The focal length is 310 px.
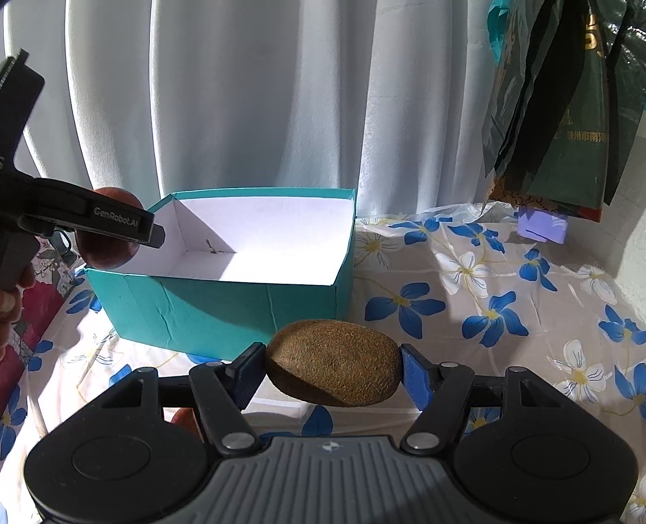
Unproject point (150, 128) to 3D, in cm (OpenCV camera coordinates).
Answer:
(-27.7, -21.7, 41.7)

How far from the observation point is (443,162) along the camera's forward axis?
0.516 m

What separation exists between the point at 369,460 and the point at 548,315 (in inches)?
16.01

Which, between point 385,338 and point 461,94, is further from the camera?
point 461,94

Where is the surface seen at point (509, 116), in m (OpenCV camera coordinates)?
(0.211, -0.169, 0.284)

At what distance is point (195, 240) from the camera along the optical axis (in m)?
0.480

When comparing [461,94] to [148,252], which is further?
[461,94]

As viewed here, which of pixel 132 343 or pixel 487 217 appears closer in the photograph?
pixel 132 343

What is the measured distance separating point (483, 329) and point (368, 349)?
26.2 cm

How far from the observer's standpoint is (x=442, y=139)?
485mm

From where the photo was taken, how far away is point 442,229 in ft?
1.708

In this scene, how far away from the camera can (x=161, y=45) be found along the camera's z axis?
1.059ft

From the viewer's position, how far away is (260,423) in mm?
250

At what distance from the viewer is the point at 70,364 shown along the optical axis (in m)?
0.291

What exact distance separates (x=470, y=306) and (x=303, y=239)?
0.246 meters

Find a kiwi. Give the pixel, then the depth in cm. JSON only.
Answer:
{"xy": [333, 364], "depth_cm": 12.2}

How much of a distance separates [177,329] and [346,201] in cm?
26.0

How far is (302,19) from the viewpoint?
36.8 cm
